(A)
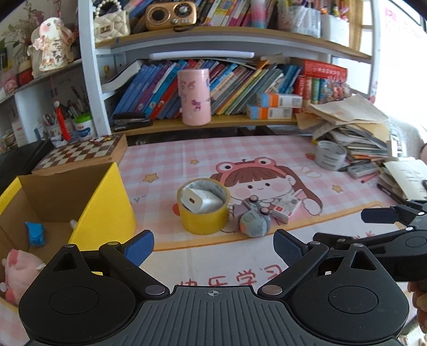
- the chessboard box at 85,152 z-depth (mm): 438
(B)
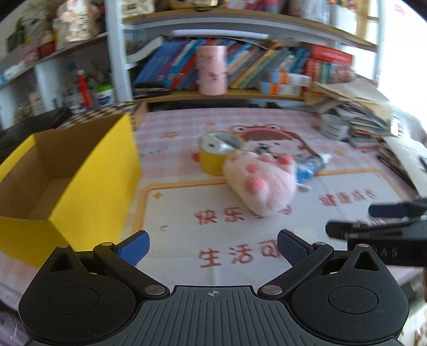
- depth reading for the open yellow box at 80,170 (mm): 156
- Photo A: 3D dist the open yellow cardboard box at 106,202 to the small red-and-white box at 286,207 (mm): 263
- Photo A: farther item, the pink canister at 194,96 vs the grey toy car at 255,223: pink canister
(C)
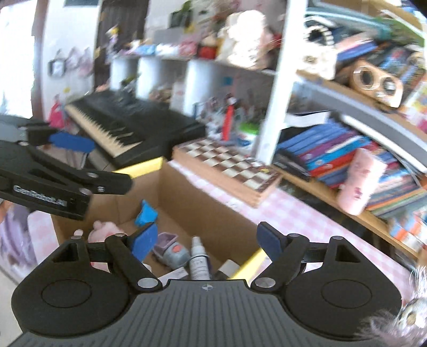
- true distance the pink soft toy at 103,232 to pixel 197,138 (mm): 447
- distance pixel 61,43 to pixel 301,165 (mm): 2563
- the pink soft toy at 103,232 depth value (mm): 249
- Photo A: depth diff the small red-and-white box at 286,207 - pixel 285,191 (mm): -59
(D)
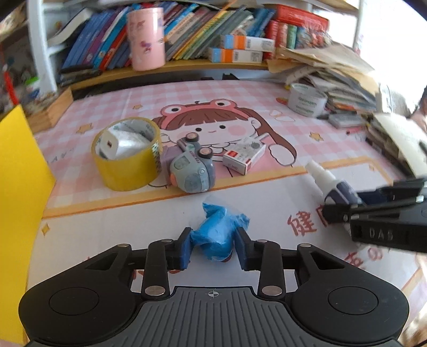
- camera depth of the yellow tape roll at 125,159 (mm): 175
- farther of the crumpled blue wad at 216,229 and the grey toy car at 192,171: grey toy car
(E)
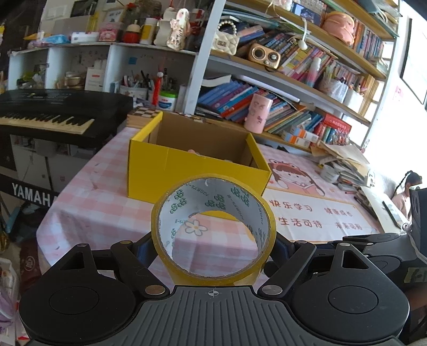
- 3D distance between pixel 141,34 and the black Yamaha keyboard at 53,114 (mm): 478
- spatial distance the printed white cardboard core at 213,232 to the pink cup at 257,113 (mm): 607
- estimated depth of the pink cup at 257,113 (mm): 779
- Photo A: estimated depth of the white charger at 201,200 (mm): 282
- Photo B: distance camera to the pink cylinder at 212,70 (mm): 524
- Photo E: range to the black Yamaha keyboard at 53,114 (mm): 525
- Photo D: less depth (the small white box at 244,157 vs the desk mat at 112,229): desk mat
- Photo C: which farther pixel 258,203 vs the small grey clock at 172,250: pixel 258,203
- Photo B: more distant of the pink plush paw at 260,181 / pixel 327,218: pixel 327,218
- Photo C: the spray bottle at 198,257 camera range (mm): 281
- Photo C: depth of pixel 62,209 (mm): 91
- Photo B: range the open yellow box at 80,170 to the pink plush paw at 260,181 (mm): 190
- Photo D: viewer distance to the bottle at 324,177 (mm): 191
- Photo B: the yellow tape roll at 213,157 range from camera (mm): 316
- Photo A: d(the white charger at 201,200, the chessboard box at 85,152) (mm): 369
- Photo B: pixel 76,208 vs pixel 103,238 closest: pixel 76,208
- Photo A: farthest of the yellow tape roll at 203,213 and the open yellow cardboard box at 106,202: yellow tape roll
